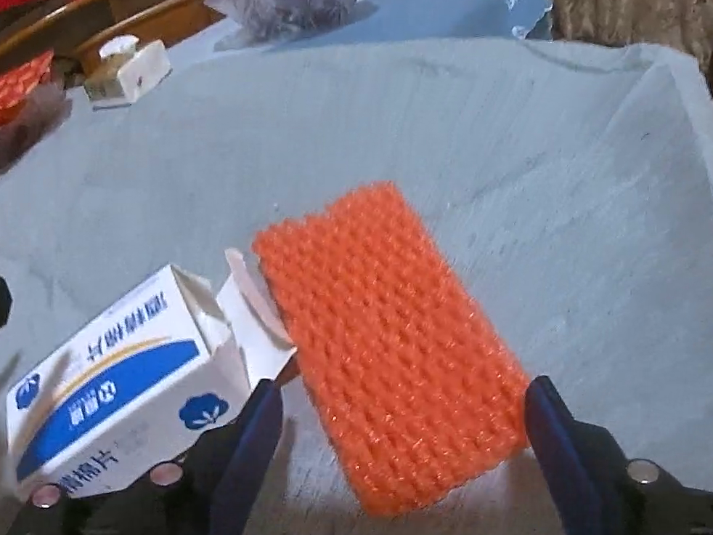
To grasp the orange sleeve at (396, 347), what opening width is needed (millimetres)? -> 65 mm.
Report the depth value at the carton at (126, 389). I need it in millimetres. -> 123 mm.
